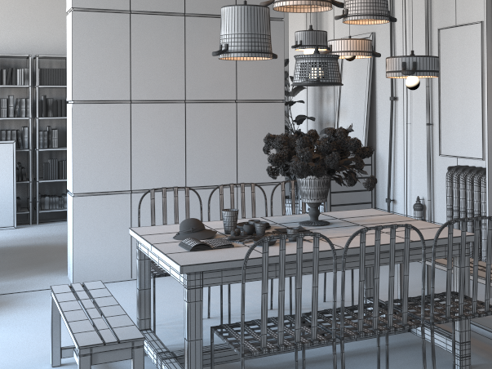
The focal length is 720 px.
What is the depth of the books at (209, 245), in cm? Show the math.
Opposite edges: (179, 244), (233, 244)
True size: about 29.4 cm
Size in pixels = 233 - 179 = 54 px
Depth = focal length * true size / size in pixels = 720 * 29.4 / 54 = 392.0 cm
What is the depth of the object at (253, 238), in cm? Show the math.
Opposite edges: (222, 238), (280, 236)
True size: about 34.1 cm
Size in pixels = sqrt((280 - 222)^2 + (238 - 236)^2) = 58 px
Depth = focal length * true size / size in pixels = 720 * 34.1 / 58 = 423.3 cm
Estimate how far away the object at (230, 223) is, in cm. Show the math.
Opposite edges: (229, 208), (230, 234)
True size: about 15.5 cm
Size in pixels = sqrt((230 - 229)^2 + (234 - 208)^2) = 26 px
Depth = focal length * true size / size in pixels = 720 * 15.5 / 26 = 429.2 cm
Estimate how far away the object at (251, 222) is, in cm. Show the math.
Opposite edges: (237, 222), (270, 224)
True size: about 21.0 cm
Size in pixels = sqrt((270 - 237)^2 + (224 - 222)^2) = 33 px
Depth = focal length * true size / size in pixels = 720 * 21.0 / 33 = 458.2 cm
